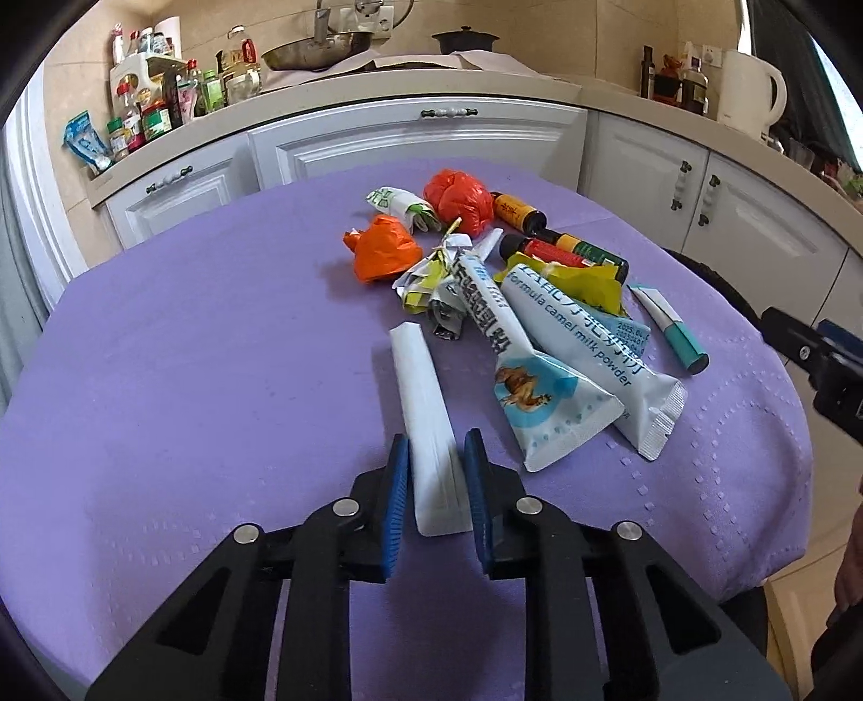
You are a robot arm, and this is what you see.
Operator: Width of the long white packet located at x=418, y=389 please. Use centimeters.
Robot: 1.7 cm
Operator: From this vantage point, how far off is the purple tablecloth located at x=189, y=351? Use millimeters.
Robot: 166 mm
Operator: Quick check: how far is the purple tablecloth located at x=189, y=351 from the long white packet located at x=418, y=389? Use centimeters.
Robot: 15.4 cm
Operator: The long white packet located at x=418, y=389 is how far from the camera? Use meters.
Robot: 0.128 m
